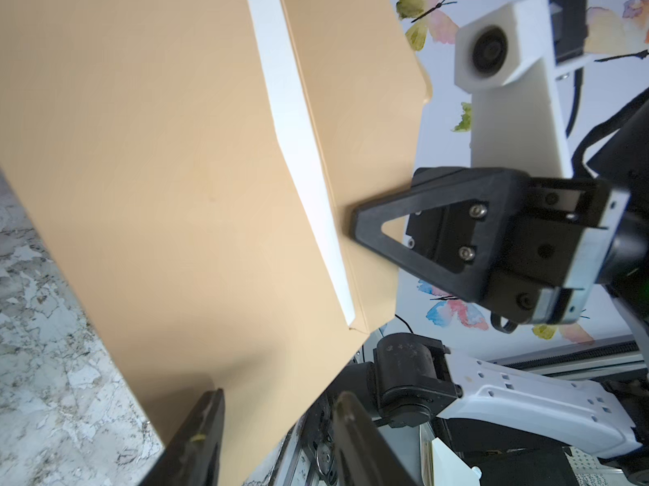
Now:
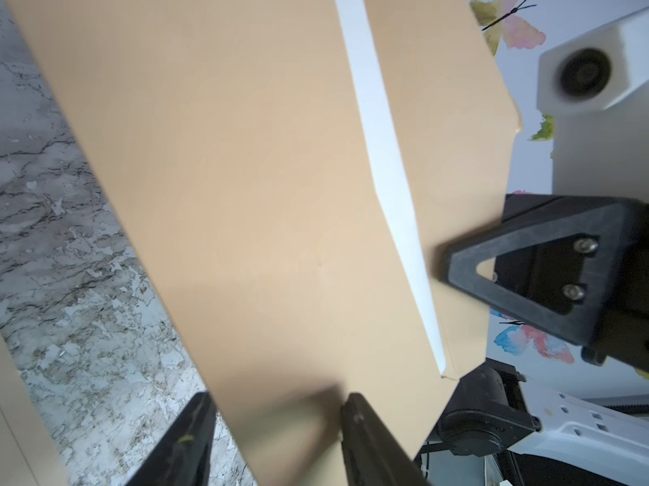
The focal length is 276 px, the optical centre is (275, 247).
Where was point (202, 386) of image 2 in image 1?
[126, 401]
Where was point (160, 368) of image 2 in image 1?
[68, 390]
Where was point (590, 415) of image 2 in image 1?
[500, 377]
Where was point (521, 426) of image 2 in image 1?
[446, 395]
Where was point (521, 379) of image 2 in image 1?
[447, 351]
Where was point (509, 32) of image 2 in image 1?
[435, 26]
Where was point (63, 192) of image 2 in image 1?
out of view
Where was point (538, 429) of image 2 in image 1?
[460, 395]
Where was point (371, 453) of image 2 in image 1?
on the gripper
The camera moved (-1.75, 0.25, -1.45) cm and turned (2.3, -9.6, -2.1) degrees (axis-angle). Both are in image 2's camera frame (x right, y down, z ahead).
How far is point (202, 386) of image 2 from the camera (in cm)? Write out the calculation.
Same point in image 1: (126, 401)
Lens distortion: small, but non-square pixels can throw off triangulation
Estimated depth ≈ 21.7 cm
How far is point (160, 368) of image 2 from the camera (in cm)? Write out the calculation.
Same point in image 1: (68, 390)
Lens distortion: small, but non-square pixels can throw off triangulation
Estimated depth ≈ 20.0 cm
